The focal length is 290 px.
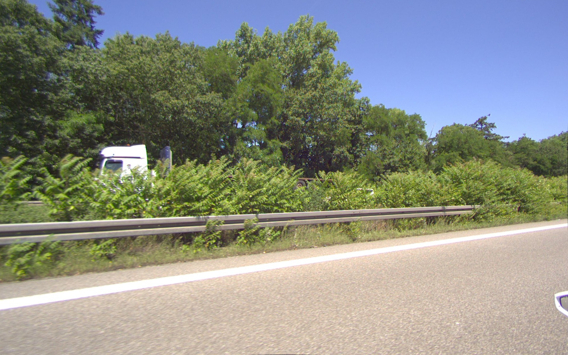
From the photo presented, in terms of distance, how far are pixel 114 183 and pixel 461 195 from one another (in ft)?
37.2

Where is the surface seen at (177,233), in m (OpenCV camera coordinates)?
(-2.25, 1.08, 6.03)

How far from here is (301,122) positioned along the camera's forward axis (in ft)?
111

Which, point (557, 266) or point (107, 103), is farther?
point (107, 103)

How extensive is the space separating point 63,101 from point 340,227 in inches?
1109

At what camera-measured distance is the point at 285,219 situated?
6.82 meters

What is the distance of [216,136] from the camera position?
30895 millimetres

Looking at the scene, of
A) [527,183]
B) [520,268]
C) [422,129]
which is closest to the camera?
[520,268]

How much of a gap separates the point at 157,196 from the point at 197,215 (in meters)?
1.39

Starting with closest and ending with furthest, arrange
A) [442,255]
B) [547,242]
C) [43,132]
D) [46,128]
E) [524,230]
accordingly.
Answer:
[442,255]
[547,242]
[524,230]
[46,128]
[43,132]

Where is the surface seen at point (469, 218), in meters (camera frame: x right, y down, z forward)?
(6.68, 1.36, 10.62)

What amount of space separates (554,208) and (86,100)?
34475 mm

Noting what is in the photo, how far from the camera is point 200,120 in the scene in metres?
33.0

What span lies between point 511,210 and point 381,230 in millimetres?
7734

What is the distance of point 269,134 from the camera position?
45.3m

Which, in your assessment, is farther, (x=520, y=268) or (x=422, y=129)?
(x=422, y=129)

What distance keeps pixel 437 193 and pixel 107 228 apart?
9.83m

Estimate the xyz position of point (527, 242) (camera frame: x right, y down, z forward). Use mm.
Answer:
(6258, 1569, 7536)

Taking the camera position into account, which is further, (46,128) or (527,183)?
(46,128)

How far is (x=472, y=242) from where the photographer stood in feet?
24.0

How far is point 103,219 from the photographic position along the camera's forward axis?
548 cm

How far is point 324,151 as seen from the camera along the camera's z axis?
36846 mm

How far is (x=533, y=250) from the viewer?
6.59 meters
